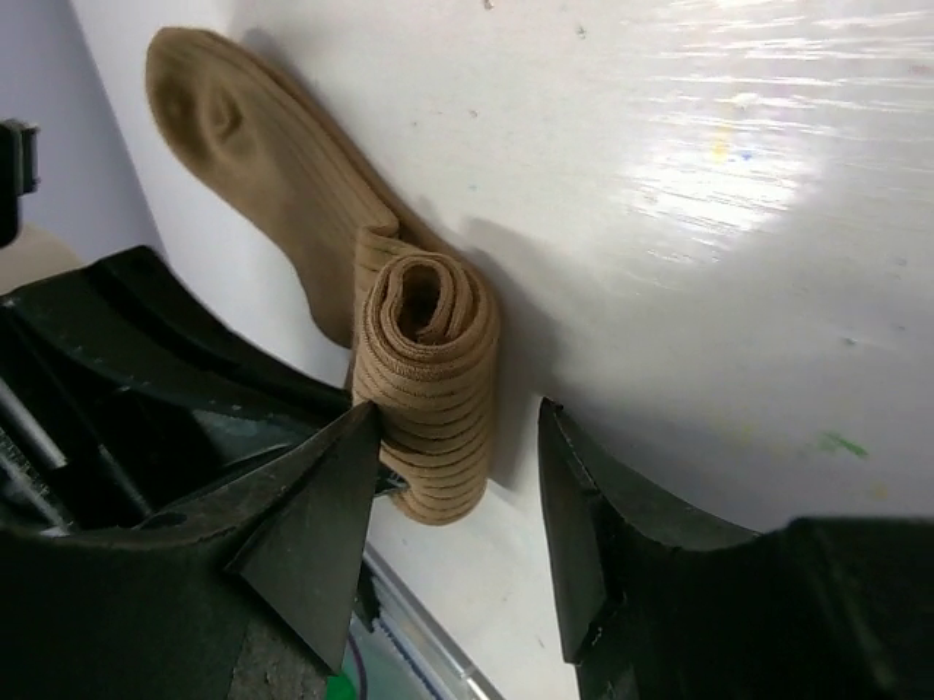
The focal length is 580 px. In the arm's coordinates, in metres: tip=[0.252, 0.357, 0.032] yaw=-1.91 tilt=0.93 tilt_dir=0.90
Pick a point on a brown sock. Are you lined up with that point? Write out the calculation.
Brown sock: at (416, 314)
Where the gripper would land if it went straight down: (464, 414)
Offset right in the image ≈ -0.019 m
Offset up in the image ≈ 0.022 m
Image right, in the arm's axes = (cos(yaw), sin(yaw)) = (cos(-1.91), sin(-1.91)) = (-0.333, -0.943)
Image up, in the arm's axes = (-sin(yaw), cos(yaw)) = (0.943, -0.333)
Move = offset right · image right + offset up · image up = -0.019 · (-0.333, -0.943) + 0.022 · (0.943, -0.333) = (0.027, 0.011) m
Target = tip + move = (0.252, 0.357) + (0.027, 0.011) = (0.279, 0.368) m
Distance to move = √(0.027² + 0.011²) = 0.029 m
Lined up (within 0.02 m)? 0.029 ≥ 0.02, so no
